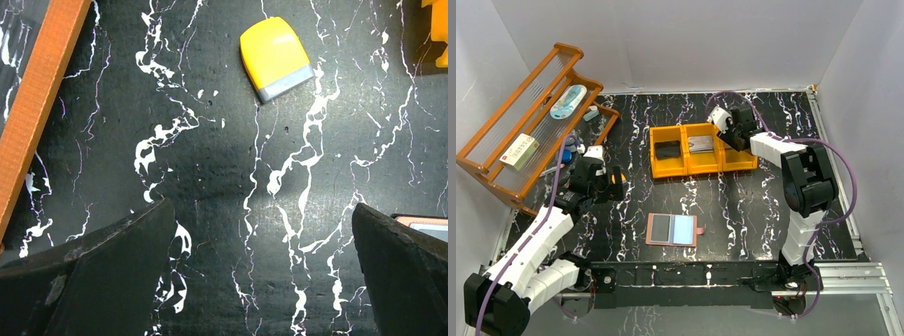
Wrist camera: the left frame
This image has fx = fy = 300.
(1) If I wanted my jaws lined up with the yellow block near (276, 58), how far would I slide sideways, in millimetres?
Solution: right by 10
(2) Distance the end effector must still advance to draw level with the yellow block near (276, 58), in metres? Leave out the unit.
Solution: 0.119
